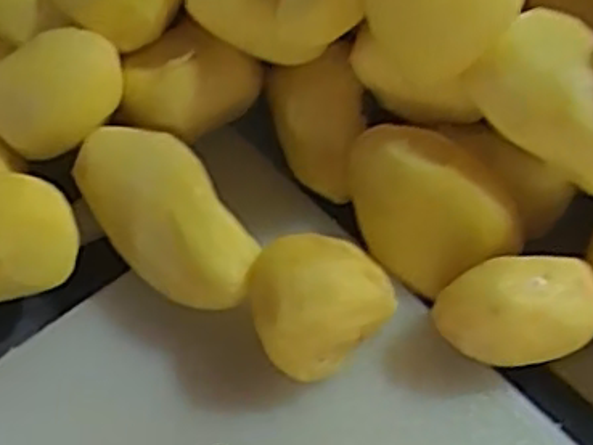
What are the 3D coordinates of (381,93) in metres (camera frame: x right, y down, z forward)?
(0.040, -0.060, 0.419)

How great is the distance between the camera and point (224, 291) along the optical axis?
36.8 cm

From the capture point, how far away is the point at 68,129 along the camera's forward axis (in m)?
0.40

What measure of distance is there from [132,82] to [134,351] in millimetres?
126

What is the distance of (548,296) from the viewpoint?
0.36 meters

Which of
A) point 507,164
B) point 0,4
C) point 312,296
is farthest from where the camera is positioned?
point 0,4

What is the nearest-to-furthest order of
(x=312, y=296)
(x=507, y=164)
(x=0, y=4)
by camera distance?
1. (x=312, y=296)
2. (x=507, y=164)
3. (x=0, y=4)

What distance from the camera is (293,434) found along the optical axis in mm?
354

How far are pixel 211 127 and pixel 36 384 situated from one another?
144 millimetres

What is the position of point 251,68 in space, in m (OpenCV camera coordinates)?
(-0.021, -0.071, 0.415)

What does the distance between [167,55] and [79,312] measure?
0.12 meters

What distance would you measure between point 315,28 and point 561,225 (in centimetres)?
14.9

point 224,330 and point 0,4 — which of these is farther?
point 0,4

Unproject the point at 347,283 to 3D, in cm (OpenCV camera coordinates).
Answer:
(2.0, 2.4, 34.9)

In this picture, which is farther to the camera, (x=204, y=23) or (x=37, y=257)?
(x=204, y=23)

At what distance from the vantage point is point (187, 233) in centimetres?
37.0

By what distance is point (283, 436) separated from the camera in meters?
0.35

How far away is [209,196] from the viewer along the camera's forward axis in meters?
0.37

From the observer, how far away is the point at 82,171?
1.325 feet

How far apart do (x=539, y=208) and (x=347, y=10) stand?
124 mm

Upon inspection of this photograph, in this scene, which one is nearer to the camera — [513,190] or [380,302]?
[380,302]

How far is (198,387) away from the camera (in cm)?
36.7

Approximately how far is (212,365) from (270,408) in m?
0.03
